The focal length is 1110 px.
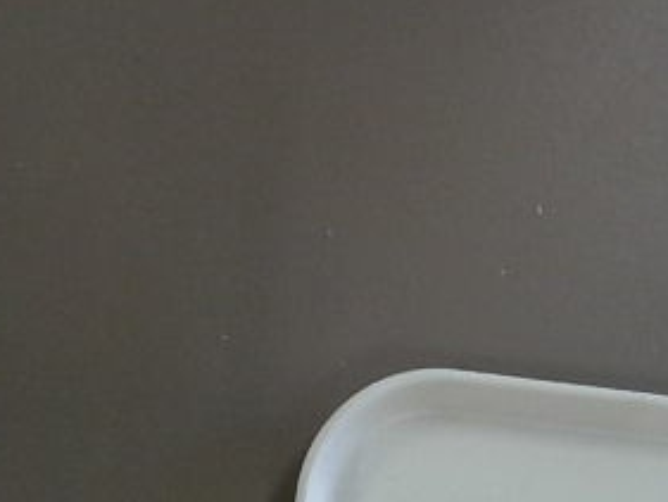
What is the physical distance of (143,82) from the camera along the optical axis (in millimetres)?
299

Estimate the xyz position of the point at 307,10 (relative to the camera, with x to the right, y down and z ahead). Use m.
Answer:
(-0.007, -0.064, 0.309)

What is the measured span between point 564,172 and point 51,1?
144mm

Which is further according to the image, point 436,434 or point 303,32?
point 303,32

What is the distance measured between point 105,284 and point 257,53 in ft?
0.246

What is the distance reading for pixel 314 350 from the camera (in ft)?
0.919

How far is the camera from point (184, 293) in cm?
28.2

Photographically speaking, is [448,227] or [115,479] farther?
[448,227]

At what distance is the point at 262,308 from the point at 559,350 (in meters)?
0.078

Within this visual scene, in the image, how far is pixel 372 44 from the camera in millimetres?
308

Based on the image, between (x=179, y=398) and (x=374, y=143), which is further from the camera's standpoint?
(x=374, y=143)

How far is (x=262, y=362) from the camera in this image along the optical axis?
27.8cm

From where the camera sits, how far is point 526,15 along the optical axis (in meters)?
0.314

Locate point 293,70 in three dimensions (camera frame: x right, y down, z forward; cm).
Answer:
(-1.1, -4.8, 30.4)

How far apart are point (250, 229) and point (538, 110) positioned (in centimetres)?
8.5

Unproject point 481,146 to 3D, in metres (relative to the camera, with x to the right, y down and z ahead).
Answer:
(0.039, -0.028, 0.301)

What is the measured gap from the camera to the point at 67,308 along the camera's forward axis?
0.916ft

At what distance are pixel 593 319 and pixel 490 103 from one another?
65mm

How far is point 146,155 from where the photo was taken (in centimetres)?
29.3

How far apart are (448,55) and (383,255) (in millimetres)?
60

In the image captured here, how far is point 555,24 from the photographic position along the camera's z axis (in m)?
0.314
